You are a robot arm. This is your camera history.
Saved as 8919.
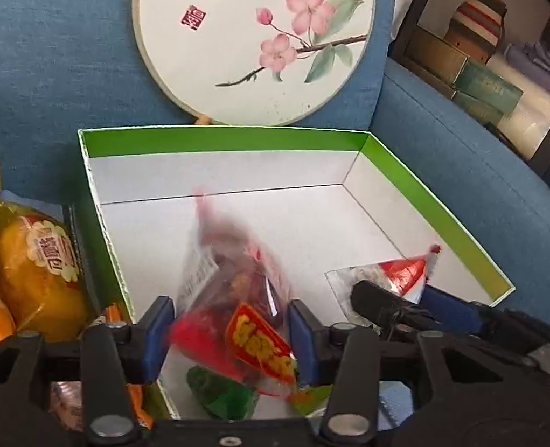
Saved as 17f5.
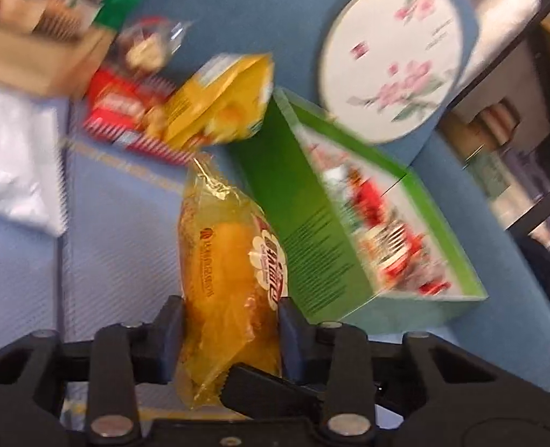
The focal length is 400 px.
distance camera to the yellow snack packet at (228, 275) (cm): 14.2
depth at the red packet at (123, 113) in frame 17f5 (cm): 23.3
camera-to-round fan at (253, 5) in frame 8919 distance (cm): 25.6
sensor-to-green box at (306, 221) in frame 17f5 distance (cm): 28.7
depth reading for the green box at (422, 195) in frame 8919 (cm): 34.3
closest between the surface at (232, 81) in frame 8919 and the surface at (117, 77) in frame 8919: surface at (117, 77) in frame 8919
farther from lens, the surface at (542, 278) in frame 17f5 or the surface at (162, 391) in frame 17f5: surface at (542, 278) in frame 17f5
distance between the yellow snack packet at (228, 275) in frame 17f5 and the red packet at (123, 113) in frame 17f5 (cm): 14.9
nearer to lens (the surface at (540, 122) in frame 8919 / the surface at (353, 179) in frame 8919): surface at (353, 179) in frame 8919
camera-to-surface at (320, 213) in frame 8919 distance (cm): 37.3
